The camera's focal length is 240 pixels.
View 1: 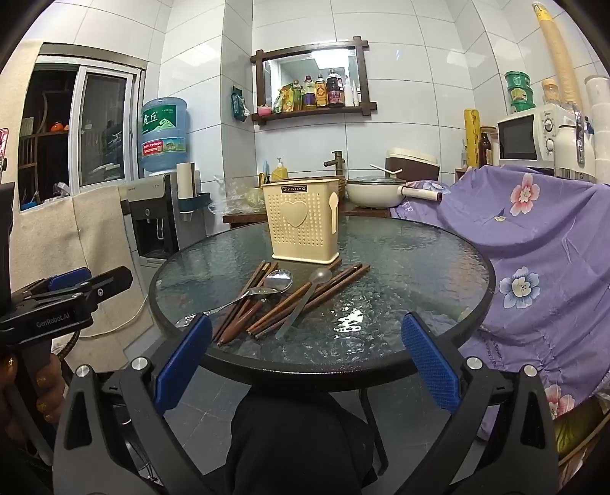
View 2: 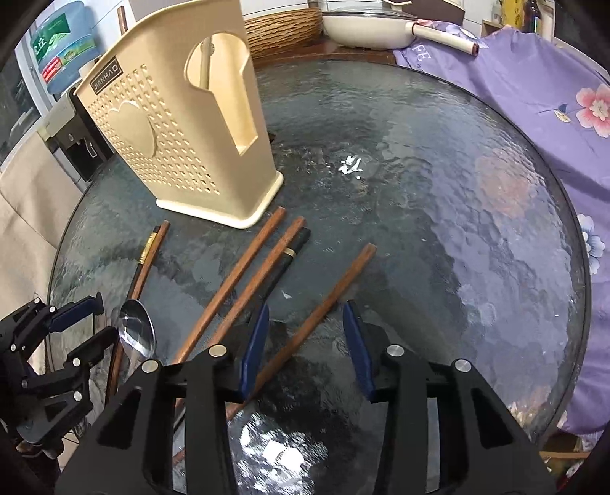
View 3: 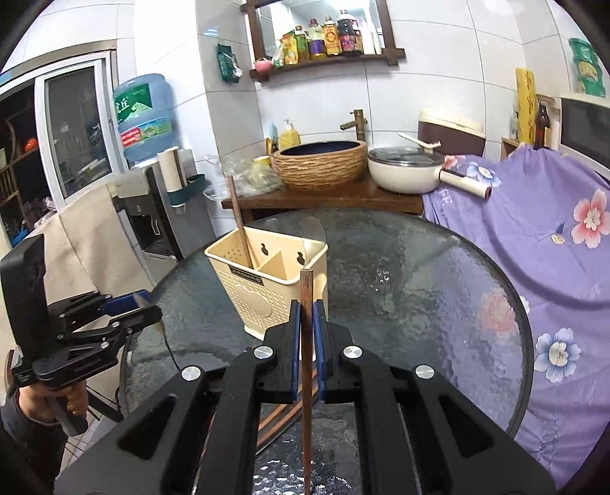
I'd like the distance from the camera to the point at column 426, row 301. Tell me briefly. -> 13.7 inches from the camera.
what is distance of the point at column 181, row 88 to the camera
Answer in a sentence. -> I'd say 30.3 inches.
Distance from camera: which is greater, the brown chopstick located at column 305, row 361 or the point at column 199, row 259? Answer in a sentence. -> The point at column 199, row 259 is the farther one.
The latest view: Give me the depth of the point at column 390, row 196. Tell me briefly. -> Somewhere near 29.0 inches.
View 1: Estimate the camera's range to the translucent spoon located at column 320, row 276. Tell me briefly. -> Close to 14.2 inches.
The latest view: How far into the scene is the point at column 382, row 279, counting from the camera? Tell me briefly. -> Estimated at 16.4 inches.
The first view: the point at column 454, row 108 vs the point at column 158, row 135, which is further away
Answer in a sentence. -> The farther one is the point at column 454, row 108.
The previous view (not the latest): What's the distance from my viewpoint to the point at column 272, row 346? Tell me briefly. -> 5.0 inches or so.
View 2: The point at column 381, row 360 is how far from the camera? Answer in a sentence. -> It's 2.8 inches away.
